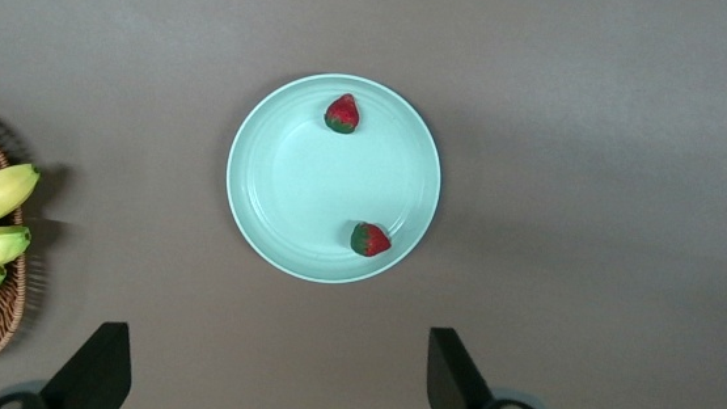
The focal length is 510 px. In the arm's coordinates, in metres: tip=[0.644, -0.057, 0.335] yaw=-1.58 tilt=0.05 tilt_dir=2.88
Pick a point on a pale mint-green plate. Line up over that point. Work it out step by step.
Pale mint-green plate: at (303, 181)
Where the gripper would land: (305, 182)
Error right in the picture ≈ -0.002 m
Error up in the picture ≈ 0.001 m
Picture right, in the arm's axes = (cos(yaw), sin(yaw)) = (cos(-1.58), sin(-1.58)) = (-0.009, -1.000)
Picture up, in the arm's axes = (-sin(yaw), cos(yaw)) = (1.000, -0.009)
Move = error right × picture right + error up × picture up = -0.002 × (-0.009, -1.000) + 0.001 × (1.000, -0.009) = (0.001, 0.002) m
New position = tip + move = (0.644, -0.057) + (0.001, 0.002) = (0.645, -0.055) m
Distance to move = √(0.001² + 0.002²) = 0.002 m
Lined up to begin with (within 0.02 m)? 0.002 < 0.02, so yes
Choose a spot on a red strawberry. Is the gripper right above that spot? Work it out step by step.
Red strawberry: at (341, 116)
Where the gripper would land: (305, 182)
Error right in the picture ≈ 0.033 m
Error up in the picture ≈ 0.065 m
Picture right, in the arm's axes = (cos(yaw), sin(yaw)) = (cos(-1.58), sin(-1.58)) = (-0.009, -1.000)
Picture up, in the arm's axes = (-sin(yaw), cos(yaw)) = (1.000, -0.009)
Move = error right × picture right + error up × picture up = 0.033 × (-0.009, -1.000) + 0.065 × (1.000, -0.009) = (0.065, -0.034) m
New position = tip + move = (0.644, -0.057) + (0.065, -0.034) = (0.709, -0.091) m
Distance to move = √(0.065² + (-0.034)²) = 0.073 m
Lined up (within 0.02 m)? 0.073 ≥ 0.02, so no
